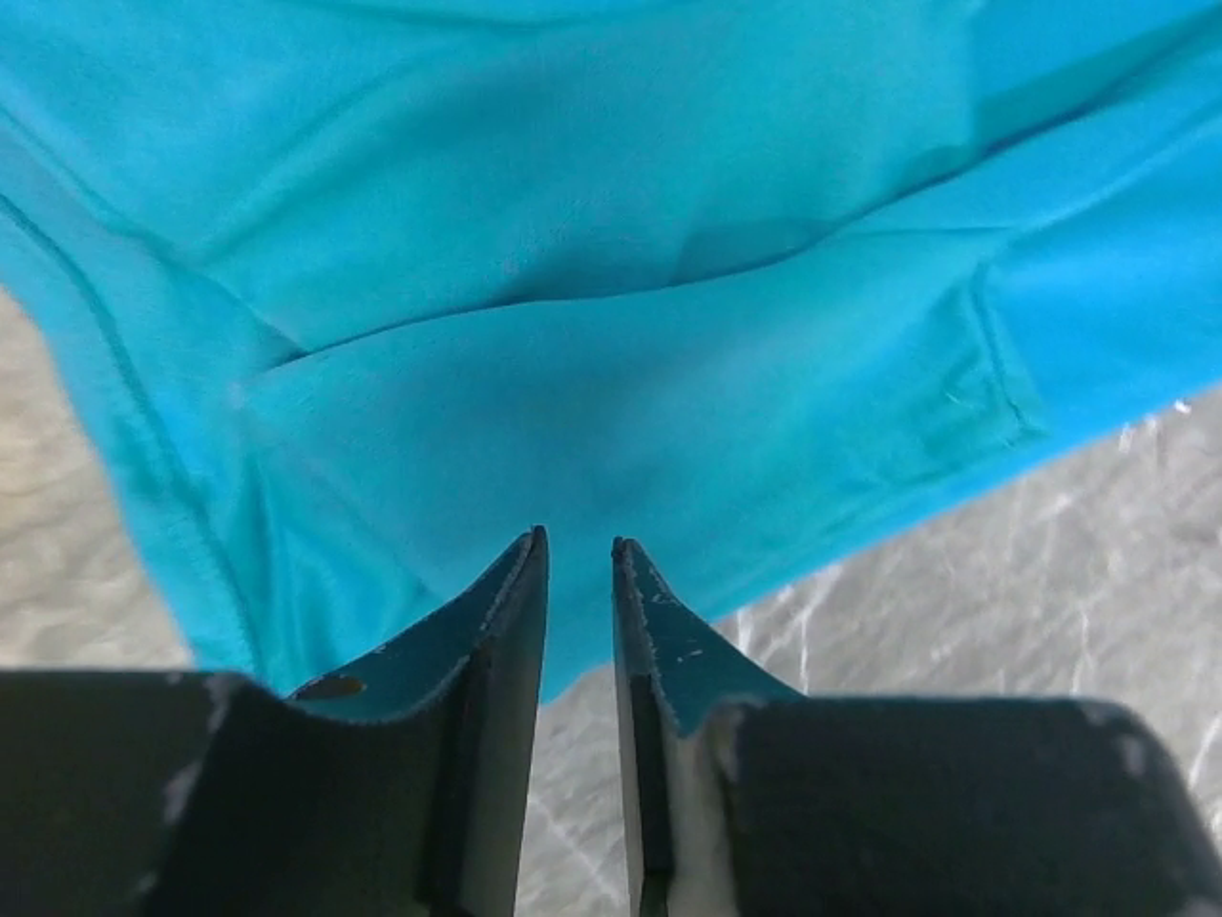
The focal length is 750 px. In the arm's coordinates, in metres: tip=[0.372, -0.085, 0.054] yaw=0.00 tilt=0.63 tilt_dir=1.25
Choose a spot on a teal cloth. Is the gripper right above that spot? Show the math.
Teal cloth: at (732, 285)
Where the gripper would land: (553, 495)
Error right in the picture ≈ 0.044 m
Error up in the picture ≈ 0.050 m
Picture right, in the arm's axes = (cos(yaw), sin(yaw)) = (cos(0.00), sin(0.00)) = (1.000, 0.000)
Picture up, in the arm's axes = (-sin(yaw), cos(yaw)) = (0.000, 1.000)
Move = error right × picture right + error up × picture up = 0.044 × (1.000, 0.000) + 0.050 × (0.000, 1.000) = (0.044, 0.050) m
Goal = tip + move = (0.372, -0.085) + (0.044, 0.050) = (0.416, -0.035) m
Length of the move = √(0.044² + 0.050²) = 0.067 m
Lined up (within 0.02 m)? 0.067 ≥ 0.02, so no
